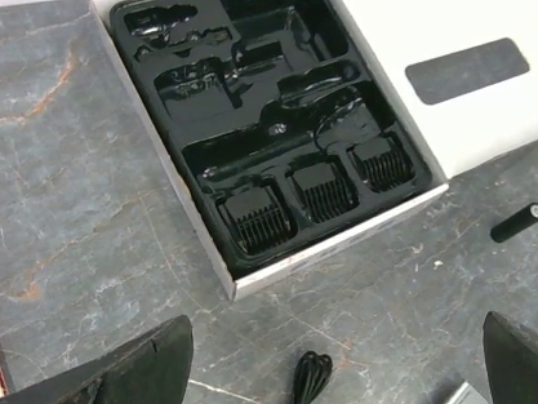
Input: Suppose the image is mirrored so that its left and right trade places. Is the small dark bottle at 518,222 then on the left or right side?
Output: left
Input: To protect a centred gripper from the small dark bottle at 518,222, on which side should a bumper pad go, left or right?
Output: right
